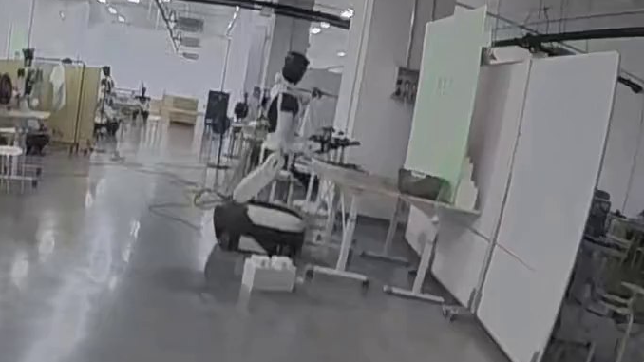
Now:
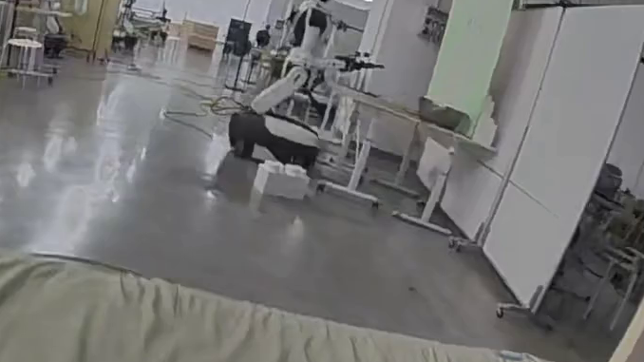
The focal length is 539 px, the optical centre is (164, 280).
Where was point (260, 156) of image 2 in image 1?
[247, 247]
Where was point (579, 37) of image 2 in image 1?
[550, 87]
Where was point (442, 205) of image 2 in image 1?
[433, 272]
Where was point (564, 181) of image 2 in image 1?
[550, 239]
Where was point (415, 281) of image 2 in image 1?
out of view
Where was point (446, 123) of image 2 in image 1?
[427, 193]
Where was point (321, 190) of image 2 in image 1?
[310, 276]
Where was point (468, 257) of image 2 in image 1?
[463, 325]
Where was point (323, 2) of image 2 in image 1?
[293, 84]
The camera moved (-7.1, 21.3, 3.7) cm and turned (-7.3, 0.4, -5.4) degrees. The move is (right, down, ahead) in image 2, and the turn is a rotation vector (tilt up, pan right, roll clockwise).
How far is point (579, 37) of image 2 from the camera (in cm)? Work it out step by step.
Match in image 1: (550, 87)
Lens distortion: too large to triangulate
Estimated depth ≈ 228.8 cm
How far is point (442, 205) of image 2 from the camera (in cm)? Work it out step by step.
Match in image 1: (433, 272)
Lens distortion: too large to triangulate
Estimated depth ≈ 406.7 cm
